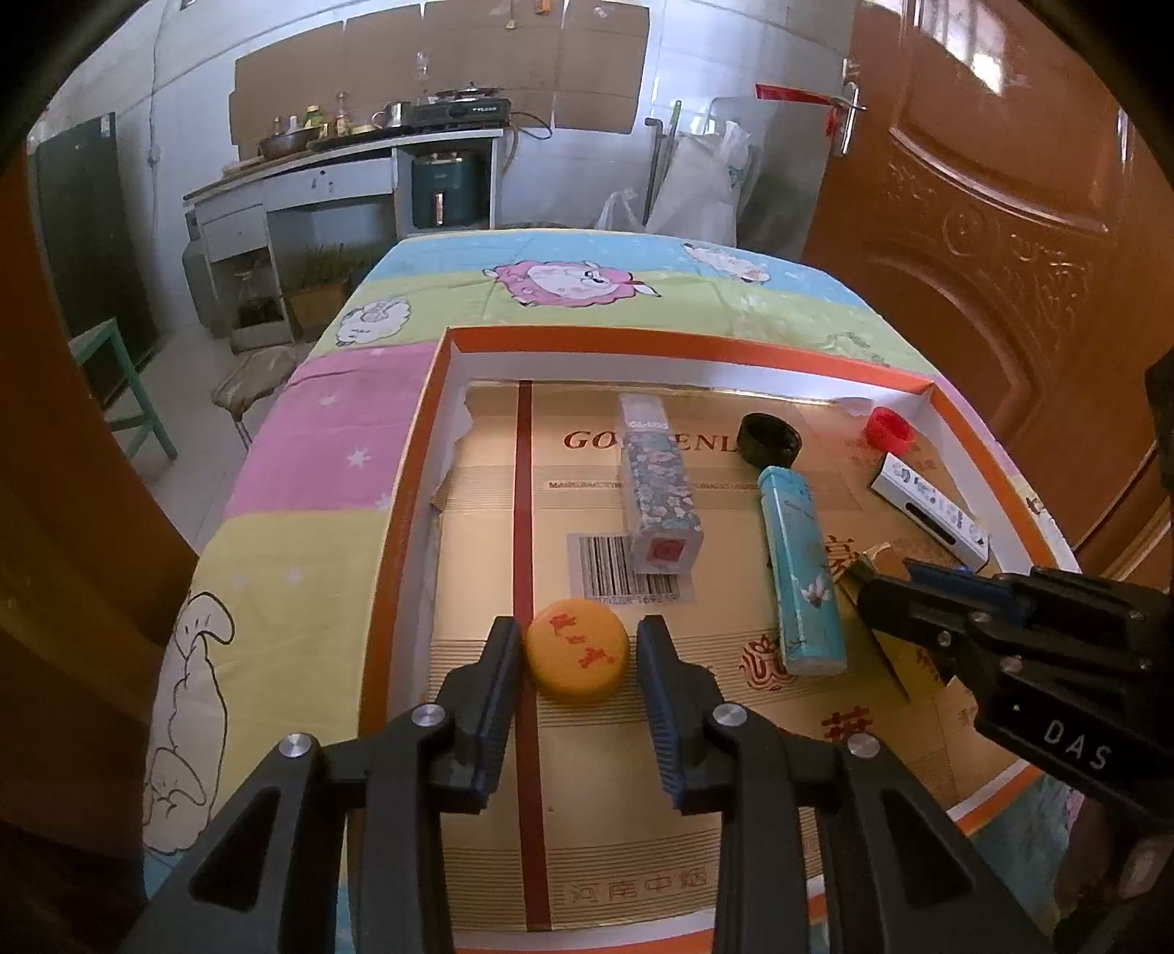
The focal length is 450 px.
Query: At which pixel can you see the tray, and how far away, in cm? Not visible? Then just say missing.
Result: (x=412, y=470), 14.1 cm
